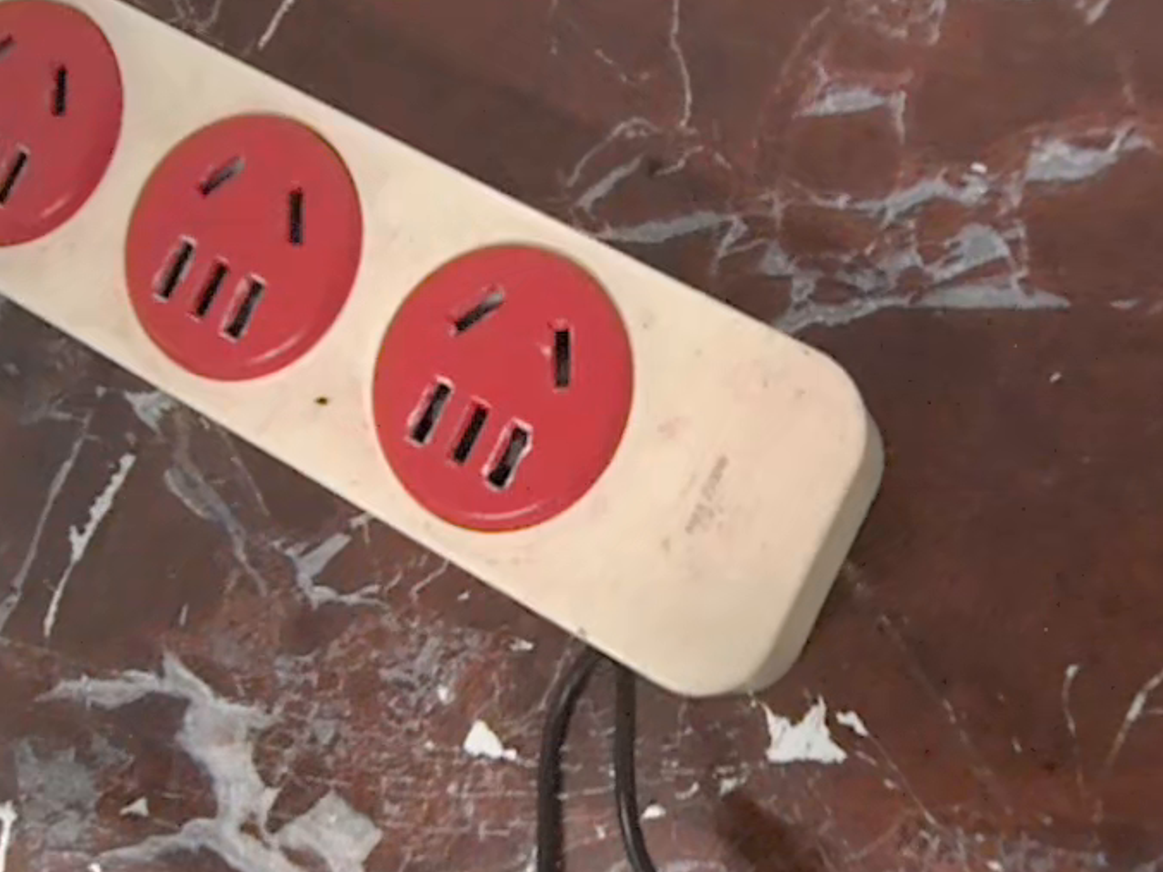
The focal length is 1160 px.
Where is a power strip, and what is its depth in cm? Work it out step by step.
Location: (628, 451)
Endpoints: (115, 361), (272, 78)
Apparent size = √((272 − 115)² + (361 − 78)²) = 324 px
Actual size ≈ 4.5 cm
Depth = focal length × actual size / apparent size = 1160 × 4.5 / 324 = 16.1 cm
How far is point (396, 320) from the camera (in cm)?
16.2
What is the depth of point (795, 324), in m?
0.183
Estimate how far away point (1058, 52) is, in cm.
18.1
